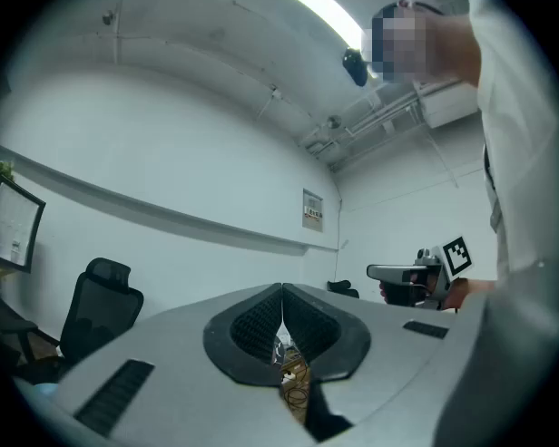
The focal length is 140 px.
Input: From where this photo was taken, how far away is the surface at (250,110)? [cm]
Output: 154.5 centimetres.
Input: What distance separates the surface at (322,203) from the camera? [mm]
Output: 2040 millimetres.
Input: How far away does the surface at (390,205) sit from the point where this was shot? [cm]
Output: 161.8 centimetres.
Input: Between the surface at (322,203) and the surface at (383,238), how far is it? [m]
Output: 1.005 metres.
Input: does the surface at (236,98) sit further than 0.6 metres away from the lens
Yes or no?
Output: Yes.
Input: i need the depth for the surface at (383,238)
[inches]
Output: 63.0 inches.
